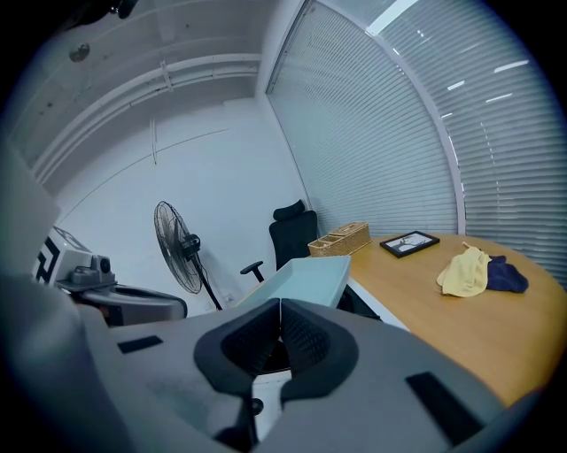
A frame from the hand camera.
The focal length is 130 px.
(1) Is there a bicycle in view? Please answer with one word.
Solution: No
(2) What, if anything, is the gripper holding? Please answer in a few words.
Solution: Nothing visible.
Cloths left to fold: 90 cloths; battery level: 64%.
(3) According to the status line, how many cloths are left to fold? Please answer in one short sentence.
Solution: There are 90 cloths left to fold.
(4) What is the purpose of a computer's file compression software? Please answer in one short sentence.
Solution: It reduces the size of files so that they take up less storage space and can be transferred more quickly.
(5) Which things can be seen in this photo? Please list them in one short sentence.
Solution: The view includes a gripper, a standing fan, a black office chair, a wooden table, a woven basket, a black-framed item, yellow and dark blue cloths, a pale tray-like surface and window blinds.
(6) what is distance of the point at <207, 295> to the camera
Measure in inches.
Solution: 46.2
